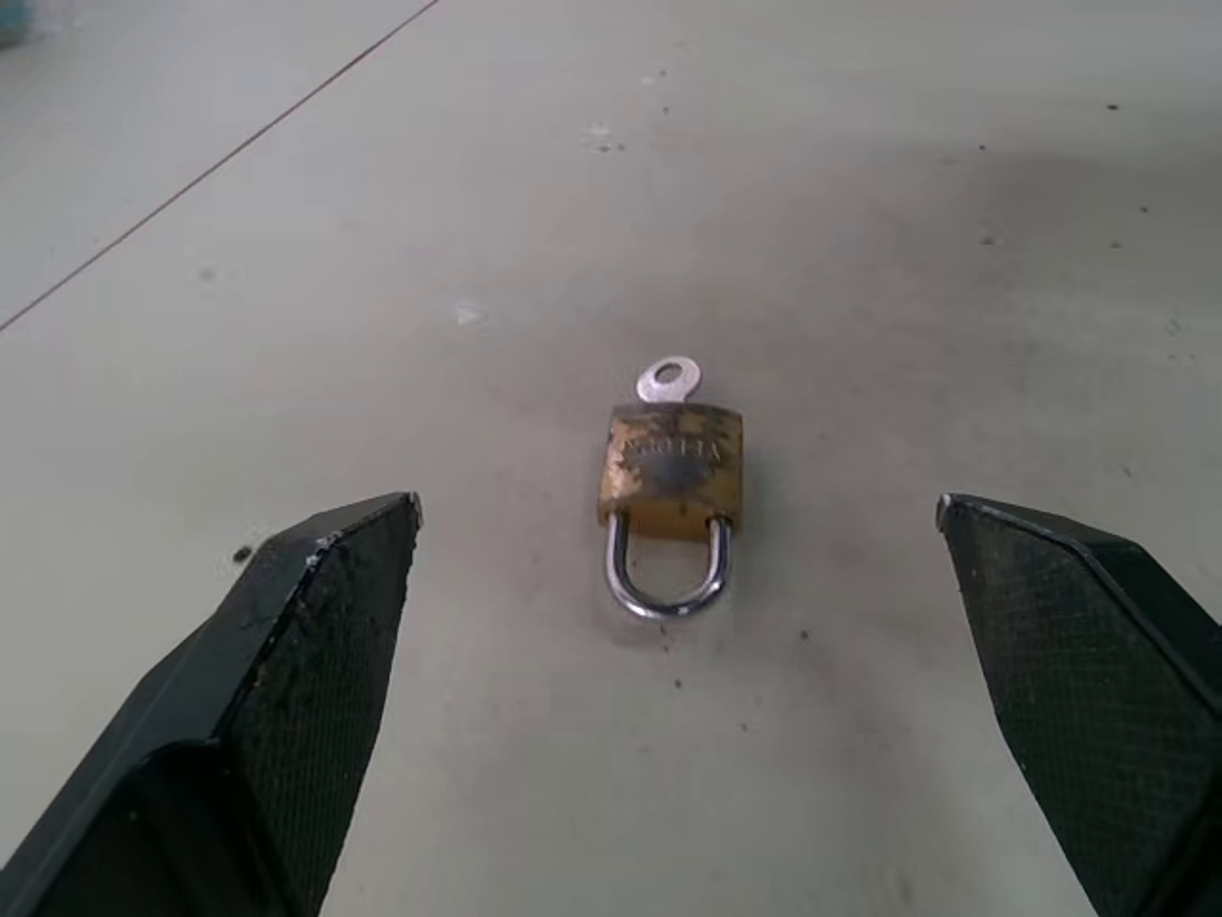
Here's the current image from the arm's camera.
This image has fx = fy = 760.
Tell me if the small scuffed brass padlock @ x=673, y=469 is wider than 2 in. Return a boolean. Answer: false
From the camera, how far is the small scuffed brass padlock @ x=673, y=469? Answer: approximately 12.5 cm
